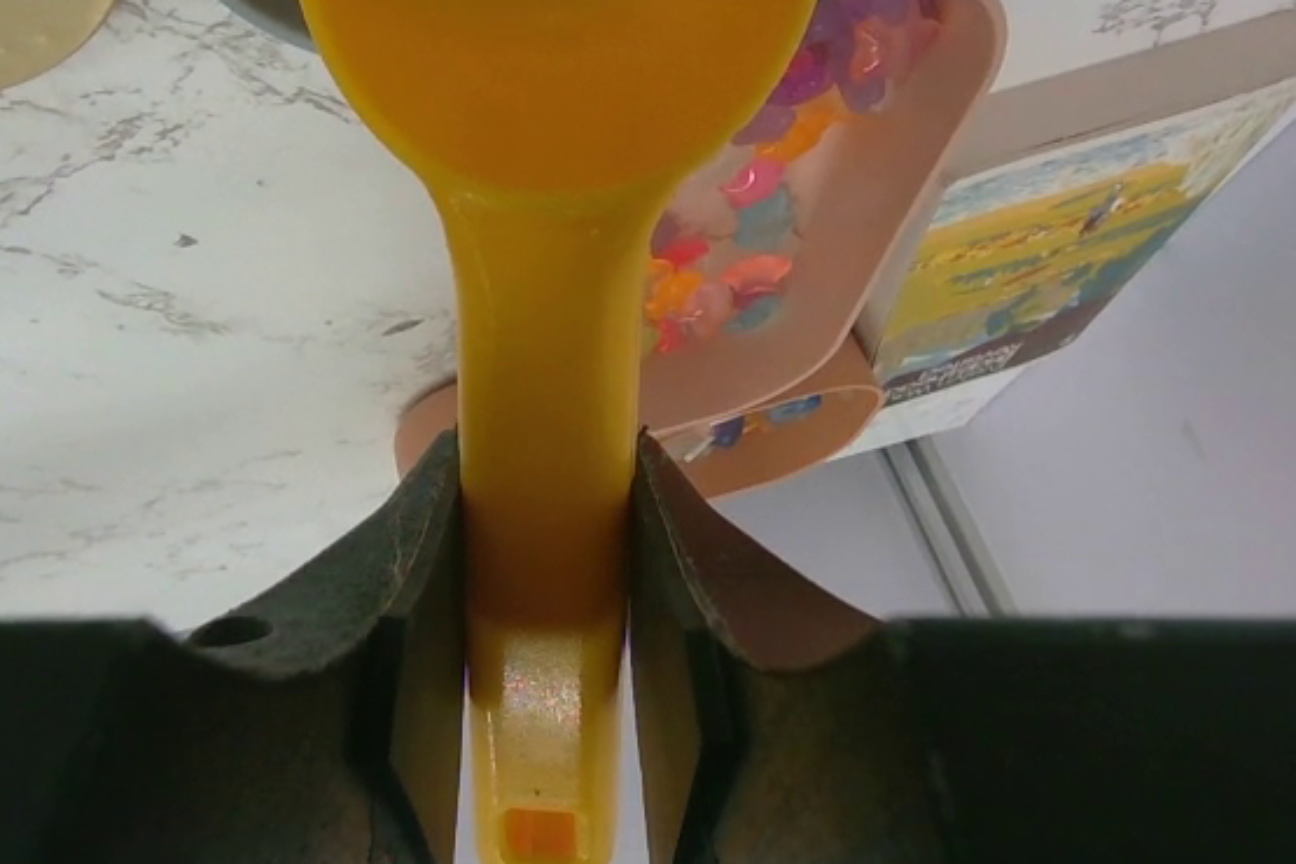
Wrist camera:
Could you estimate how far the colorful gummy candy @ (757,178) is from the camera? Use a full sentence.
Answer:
The camera sees the colorful gummy candy @ (757,178) at a depth of 247 mm.
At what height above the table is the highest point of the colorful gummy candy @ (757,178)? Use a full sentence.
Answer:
The top of the colorful gummy candy @ (757,178) is 17 mm above the table.
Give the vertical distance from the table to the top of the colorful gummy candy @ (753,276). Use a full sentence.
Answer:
The top of the colorful gummy candy @ (753,276) is 22 mm above the table.
